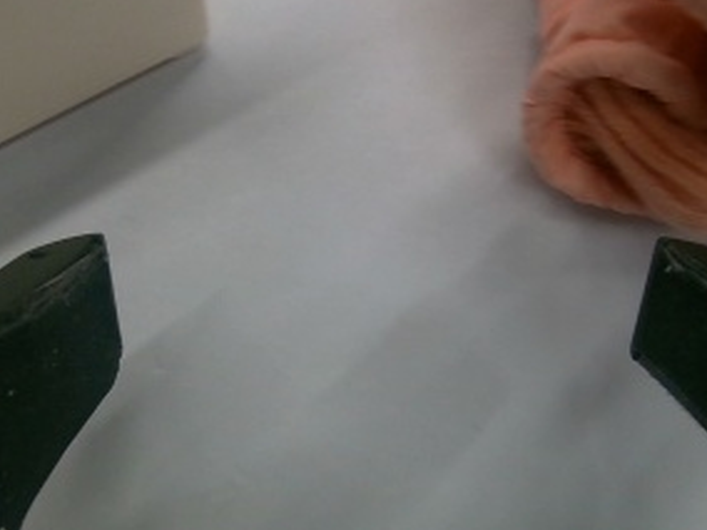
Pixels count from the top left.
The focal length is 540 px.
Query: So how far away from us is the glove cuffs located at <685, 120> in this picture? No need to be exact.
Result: About 5 inches.
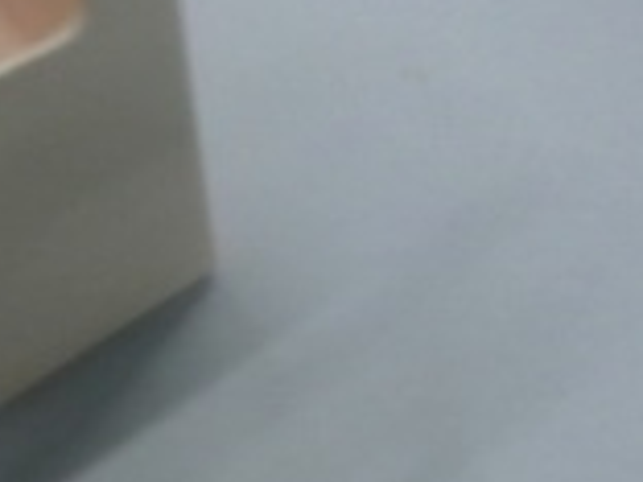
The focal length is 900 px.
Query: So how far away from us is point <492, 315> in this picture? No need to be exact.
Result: About 8 inches.
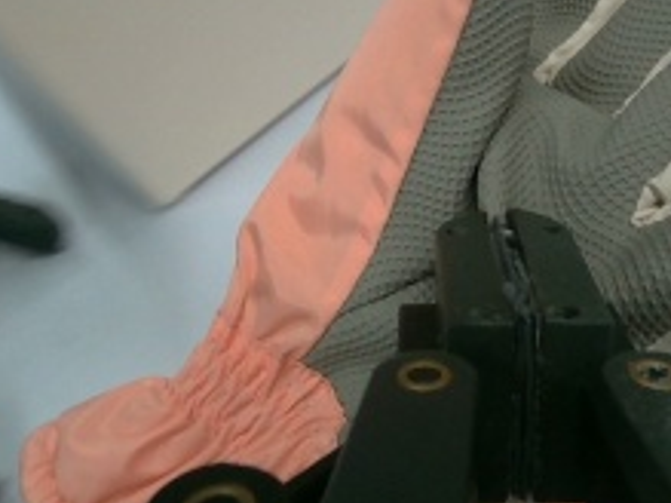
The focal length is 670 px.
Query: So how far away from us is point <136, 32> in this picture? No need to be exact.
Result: About 10 inches.
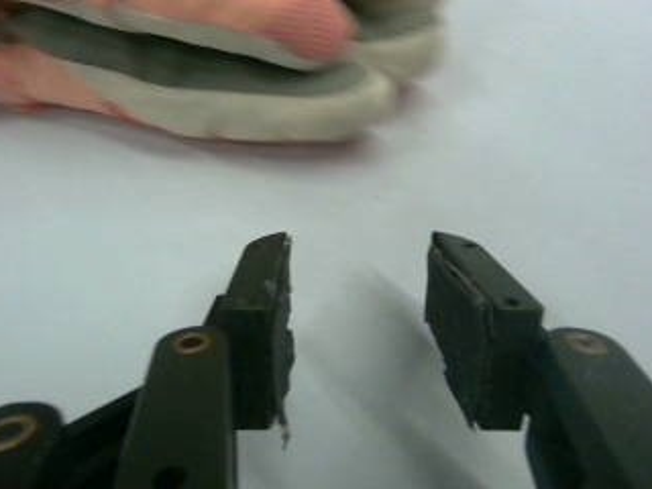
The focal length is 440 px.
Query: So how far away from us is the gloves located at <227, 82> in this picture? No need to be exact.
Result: About 6 inches.
